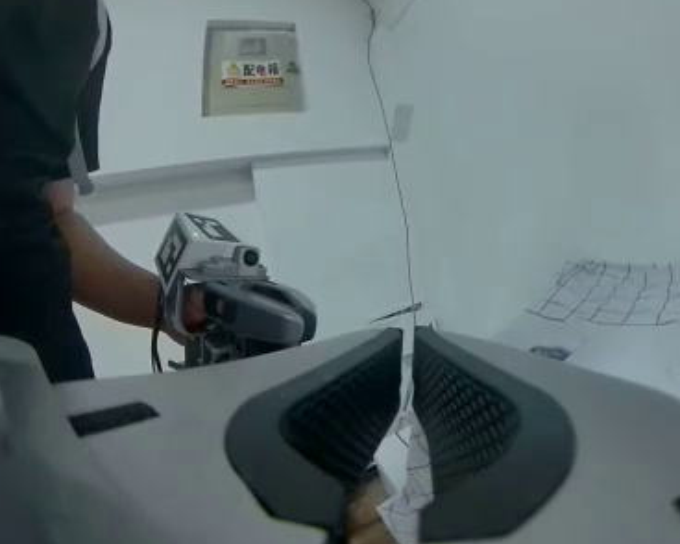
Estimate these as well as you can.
3D dist the spot at 268,67 to the spot at 244,204 - 0.66 m
range to the spot at 472,108 - 0.81 m
depth reading for the spot at 337,308 - 1.24 m
measured distance the spot at 337,308 to the spot at 472,108 - 0.98 m
the spot at 268,67 camera depth - 1.13 m
the spot at 339,285 depth value - 1.25 m
depth at the spot at 396,206 - 1.31 m
